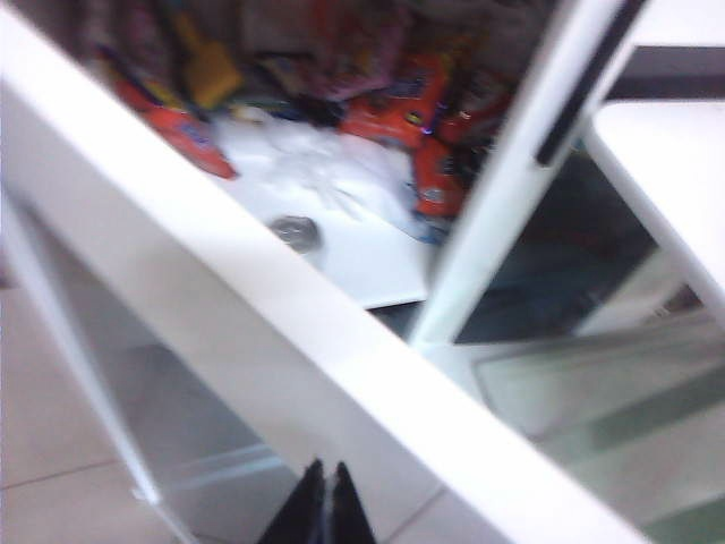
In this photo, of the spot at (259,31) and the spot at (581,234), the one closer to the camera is the spot at (581,234).
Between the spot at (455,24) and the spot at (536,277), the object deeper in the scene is the spot at (455,24).
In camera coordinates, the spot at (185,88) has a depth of 76.7 centimetres.
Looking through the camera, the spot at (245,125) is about 76.2 centimetres away.
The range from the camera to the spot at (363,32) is 81.5 centimetres.
